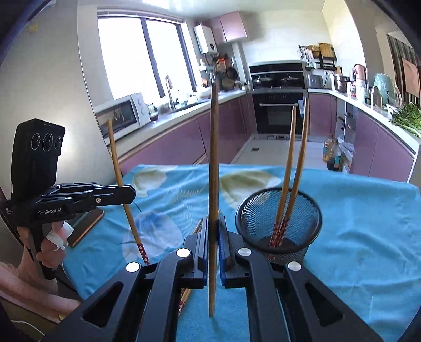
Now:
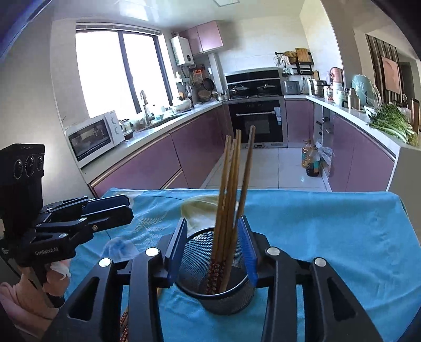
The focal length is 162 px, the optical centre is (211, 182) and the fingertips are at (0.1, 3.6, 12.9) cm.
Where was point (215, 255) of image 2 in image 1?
[279, 213]
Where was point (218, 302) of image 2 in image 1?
[281, 257]
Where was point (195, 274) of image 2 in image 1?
[255, 230]
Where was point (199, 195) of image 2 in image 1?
[239, 170]
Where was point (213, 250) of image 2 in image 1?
[278, 207]
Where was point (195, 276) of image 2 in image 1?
[255, 232]
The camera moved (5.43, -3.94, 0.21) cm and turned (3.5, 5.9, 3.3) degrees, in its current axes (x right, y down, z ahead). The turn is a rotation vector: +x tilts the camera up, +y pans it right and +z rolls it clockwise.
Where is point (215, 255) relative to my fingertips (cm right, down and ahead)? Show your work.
Match in image 1: (279, 213)
Lens distortion: too large to triangulate
Estimated depth ≈ 16.7 cm
Right of the camera ≈ 0.5 cm
Down from the camera ≈ 8.1 cm
Offset = (right, down, depth) - fingertips = (0.5, 8.1, 16.7) - (0.1, 3.6, 12.9) = (0.4, 4.5, 3.8) cm
If I closed now, would that point be between the fingertips? no
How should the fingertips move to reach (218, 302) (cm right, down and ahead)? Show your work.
Match in image 1: (281, 257)
Lens distortion: too large to triangulate
Estimated depth ≈ 13.0 cm
Right of the camera ≈ 0.8 cm
Down from the camera ≈ 12.1 cm
Offset = (right, down, depth) - fingertips = (0.8, 12.1, 13.0) - (0.1, 3.6, 12.9) = (0.7, 8.5, 0.1) cm
If I closed now, would that point be between the fingertips? no
